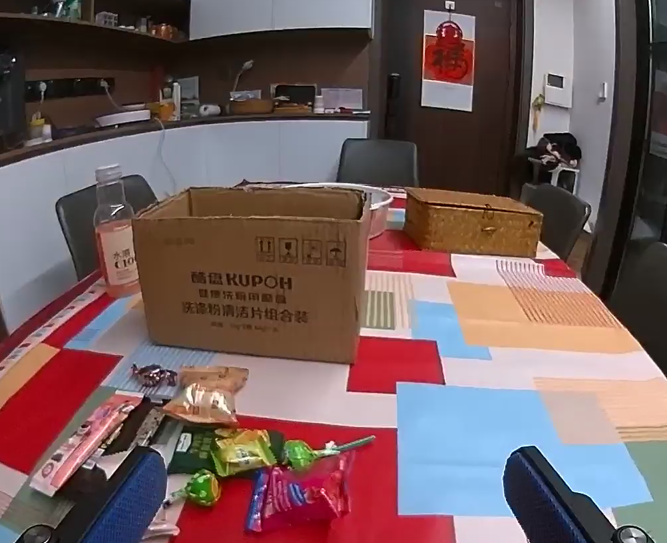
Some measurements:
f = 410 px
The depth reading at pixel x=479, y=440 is 0.31 meters.
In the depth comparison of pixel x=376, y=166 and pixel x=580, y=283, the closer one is pixel x=580, y=283.
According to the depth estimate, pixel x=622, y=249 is 1.76 meters from the camera.
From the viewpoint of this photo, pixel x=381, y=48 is 2.25 meters away.
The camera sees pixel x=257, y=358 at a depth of 0.42 meters.
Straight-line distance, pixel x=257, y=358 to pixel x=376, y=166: 1.64 meters.
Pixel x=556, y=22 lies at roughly 1.97 meters from the camera.
